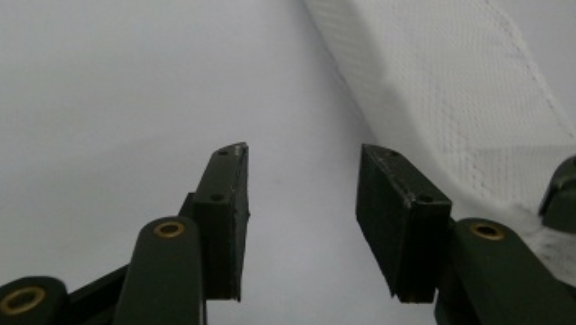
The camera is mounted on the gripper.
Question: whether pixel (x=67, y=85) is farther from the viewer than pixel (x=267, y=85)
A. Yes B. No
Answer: B

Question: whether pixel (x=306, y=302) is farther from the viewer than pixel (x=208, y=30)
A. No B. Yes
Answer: A

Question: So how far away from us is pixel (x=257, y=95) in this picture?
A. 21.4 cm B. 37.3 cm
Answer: A

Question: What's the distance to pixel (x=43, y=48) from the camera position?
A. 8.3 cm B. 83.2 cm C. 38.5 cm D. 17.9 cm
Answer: D

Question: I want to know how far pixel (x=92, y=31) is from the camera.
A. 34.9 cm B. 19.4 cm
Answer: B

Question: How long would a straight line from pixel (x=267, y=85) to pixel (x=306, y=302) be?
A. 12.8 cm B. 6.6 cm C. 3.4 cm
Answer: A

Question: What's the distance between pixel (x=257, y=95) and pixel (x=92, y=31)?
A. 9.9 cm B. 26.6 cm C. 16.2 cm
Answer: A

